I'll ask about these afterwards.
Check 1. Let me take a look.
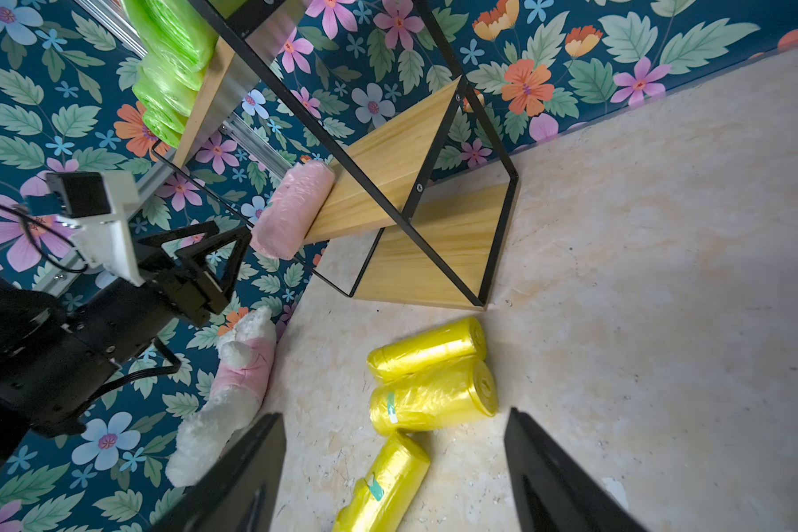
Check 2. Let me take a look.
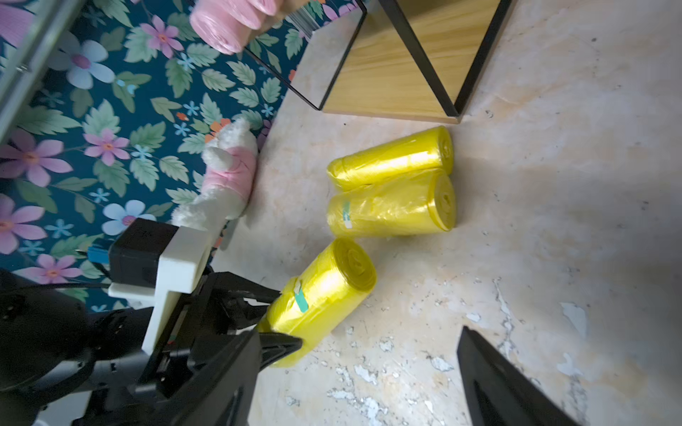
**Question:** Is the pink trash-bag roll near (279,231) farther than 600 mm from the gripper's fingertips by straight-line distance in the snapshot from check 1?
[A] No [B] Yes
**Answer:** A

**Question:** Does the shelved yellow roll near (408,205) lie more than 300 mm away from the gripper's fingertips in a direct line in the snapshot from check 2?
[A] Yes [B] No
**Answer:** B

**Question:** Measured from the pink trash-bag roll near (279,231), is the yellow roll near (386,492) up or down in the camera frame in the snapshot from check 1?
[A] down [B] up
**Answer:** A

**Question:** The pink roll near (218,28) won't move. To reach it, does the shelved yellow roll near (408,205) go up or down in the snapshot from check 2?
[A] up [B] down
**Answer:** A

